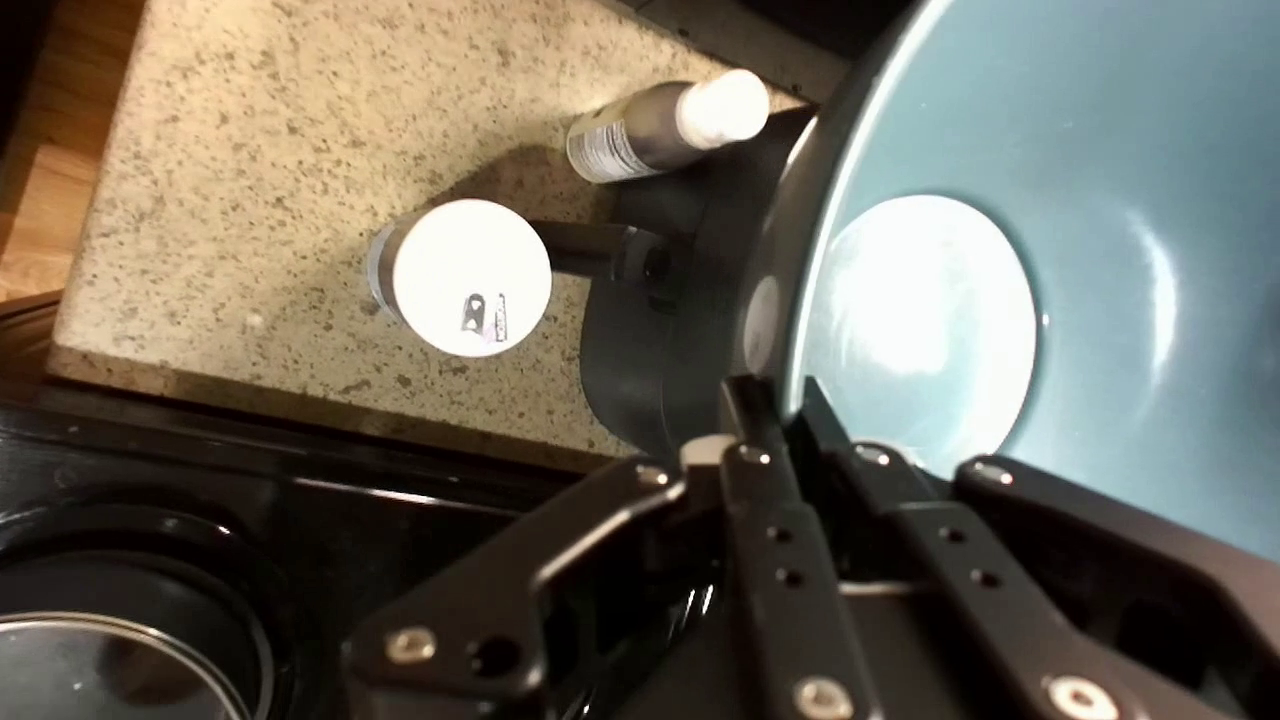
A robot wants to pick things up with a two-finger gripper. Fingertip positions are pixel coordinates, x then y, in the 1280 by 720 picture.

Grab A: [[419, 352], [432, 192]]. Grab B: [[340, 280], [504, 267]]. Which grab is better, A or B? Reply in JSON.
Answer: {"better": "A", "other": "finger_hits_object"}

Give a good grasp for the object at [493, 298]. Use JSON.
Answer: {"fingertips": [[381, 312], [490, 197]]}

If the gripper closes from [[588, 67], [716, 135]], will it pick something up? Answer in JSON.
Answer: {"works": false, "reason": "finger_hits_object"}

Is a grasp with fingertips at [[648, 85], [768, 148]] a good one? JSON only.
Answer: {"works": true}

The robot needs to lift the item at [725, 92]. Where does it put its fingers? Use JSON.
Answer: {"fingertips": [[680, 53], [725, 181]]}

